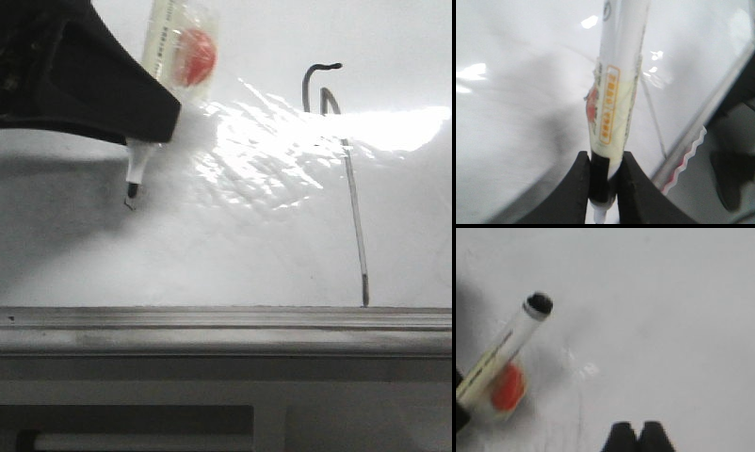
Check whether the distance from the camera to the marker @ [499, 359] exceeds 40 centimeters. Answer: no
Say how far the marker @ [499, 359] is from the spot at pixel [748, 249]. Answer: roughly 16.9 centimeters
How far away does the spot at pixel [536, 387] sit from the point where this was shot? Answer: roughly 33.7 centimeters
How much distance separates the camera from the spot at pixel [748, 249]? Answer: roughly 29.5 centimeters
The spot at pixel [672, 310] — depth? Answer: roughly 30.7 centimeters
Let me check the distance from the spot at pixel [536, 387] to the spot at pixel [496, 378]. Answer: roughly 4.5 centimeters
